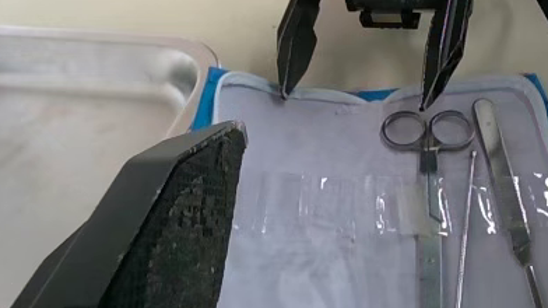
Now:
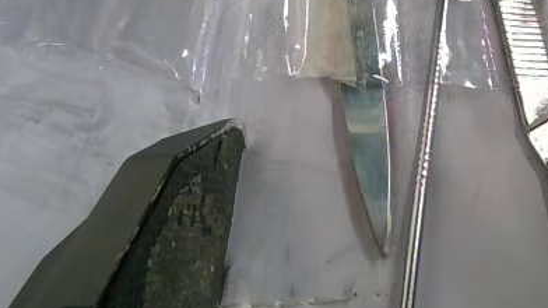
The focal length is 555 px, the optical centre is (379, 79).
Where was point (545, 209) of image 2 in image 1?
[525, 289]
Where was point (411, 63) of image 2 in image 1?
[457, 223]
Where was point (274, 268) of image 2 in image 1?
out of view
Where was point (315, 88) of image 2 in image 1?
[414, 241]
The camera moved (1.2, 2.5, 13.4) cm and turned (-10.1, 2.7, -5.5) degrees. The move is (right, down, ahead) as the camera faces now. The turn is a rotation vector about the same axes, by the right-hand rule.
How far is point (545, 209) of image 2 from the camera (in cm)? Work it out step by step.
In image 1: (525, 289)
Lens distortion: small
Corrected for the turn = (525, 289) rotated by (10.1, -2.7, 5.5) degrees = (476, 193)
Shift in x = 476 - 545 = -69 px
Pixels from centre = 476 - 379 = 97 px
Depth = (focal length * move right - pixels from centre * move ahead) / shift = (555 * 1.2 - 97 * 13.4) / (-69) = (666 - 1299.8) / (-69) = -633.8 / (-69) = 9.2 cm
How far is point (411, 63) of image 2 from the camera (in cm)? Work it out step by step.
In image 1: (457, 223)
Lens distortion: small
Corrected for the turn = (457, 223) rotated by (10.1, -2.7, 5.5) degrees = (419, 127)
Shift in y = 127 - 63 = 64 px
Pixels from centre = 127 - 79 = 48 px
Depth = (focal length * move down - pixels from centre * move ahead) / shift = (555 * 2.5 - 48 * 13.4) / 64 = (1387.5 - 643.2) / 64 = 744.3 / 64 = 11.6 cm
